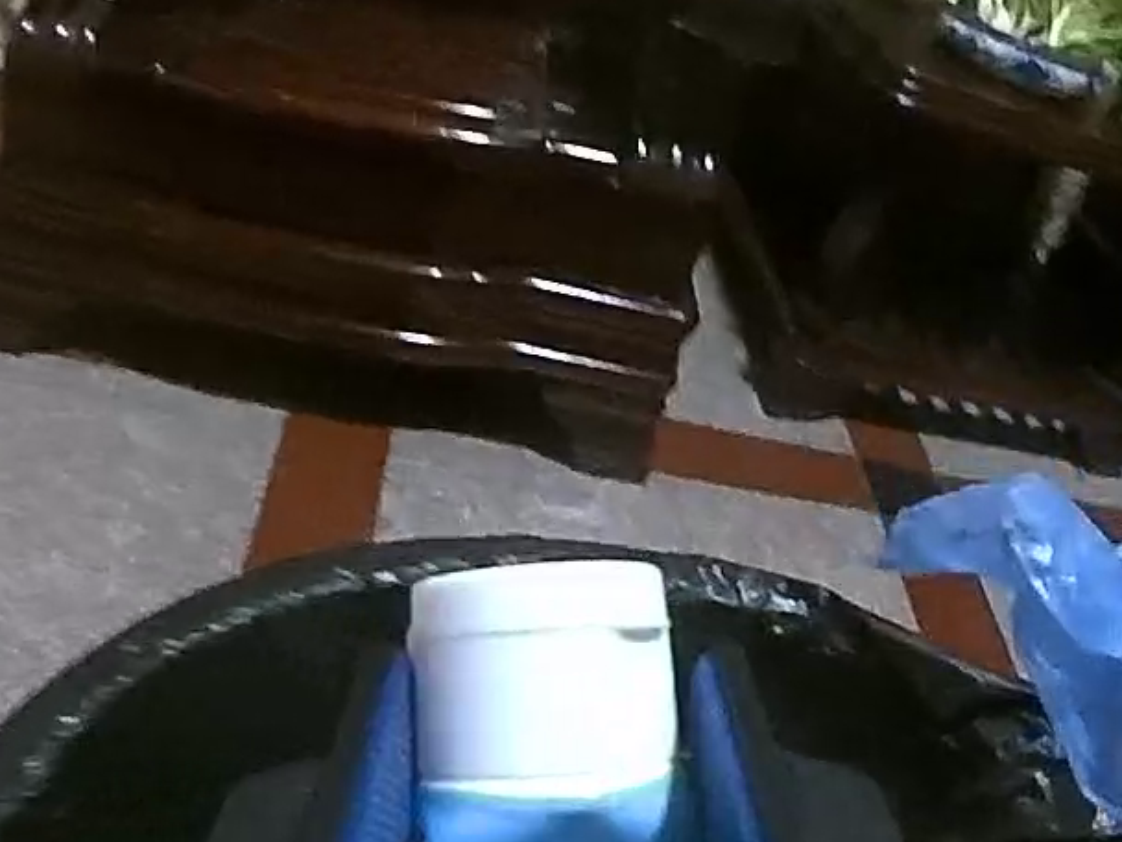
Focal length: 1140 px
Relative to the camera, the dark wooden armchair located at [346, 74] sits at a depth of 116.3 cm.
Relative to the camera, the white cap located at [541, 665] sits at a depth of 10.7 cm.
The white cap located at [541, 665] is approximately 2.5 cm in width.
